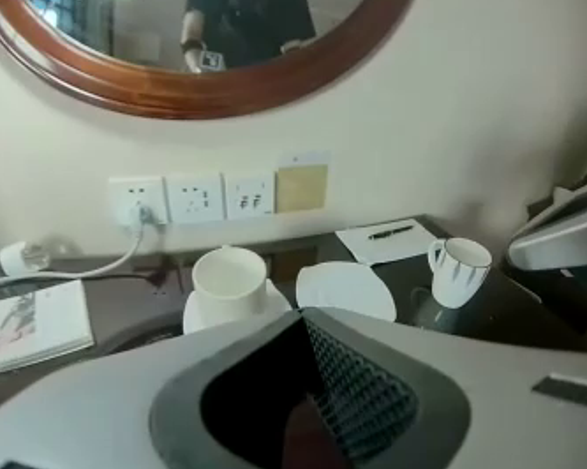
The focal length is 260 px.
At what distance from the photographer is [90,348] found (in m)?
0.295

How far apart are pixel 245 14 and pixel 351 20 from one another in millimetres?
176

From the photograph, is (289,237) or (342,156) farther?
(289,237)

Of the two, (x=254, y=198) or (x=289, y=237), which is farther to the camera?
(x=289, y=237)

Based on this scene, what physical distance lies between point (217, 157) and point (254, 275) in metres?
0.219

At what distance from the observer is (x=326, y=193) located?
1.717 feet

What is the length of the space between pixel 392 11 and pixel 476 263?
0.452 m

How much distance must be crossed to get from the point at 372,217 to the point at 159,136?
469 millimetres

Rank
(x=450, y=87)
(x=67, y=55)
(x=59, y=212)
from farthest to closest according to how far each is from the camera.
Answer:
(x=450, y=87) > (x=59, y=212) > (x=67, y=55)

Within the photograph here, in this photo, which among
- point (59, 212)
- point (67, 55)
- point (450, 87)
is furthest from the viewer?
point (450, 87)

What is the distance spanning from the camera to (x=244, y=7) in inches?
11.35

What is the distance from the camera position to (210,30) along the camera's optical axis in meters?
0.294

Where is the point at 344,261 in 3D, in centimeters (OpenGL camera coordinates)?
(9.3, -5.1, -48.8)

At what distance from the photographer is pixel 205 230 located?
0.481m

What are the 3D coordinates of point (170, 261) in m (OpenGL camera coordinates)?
(-0.218, -0.054, -0.460)

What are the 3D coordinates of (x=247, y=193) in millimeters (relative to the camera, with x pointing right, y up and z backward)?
(-82, 72, -463)

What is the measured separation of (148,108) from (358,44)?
0.348 m

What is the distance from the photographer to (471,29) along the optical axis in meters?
0.412

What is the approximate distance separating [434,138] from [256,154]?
41.4 cm

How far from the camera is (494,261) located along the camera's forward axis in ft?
3.262

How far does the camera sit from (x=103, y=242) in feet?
1.413

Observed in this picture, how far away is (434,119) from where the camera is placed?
511mm

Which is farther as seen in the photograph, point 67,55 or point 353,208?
point 353,208
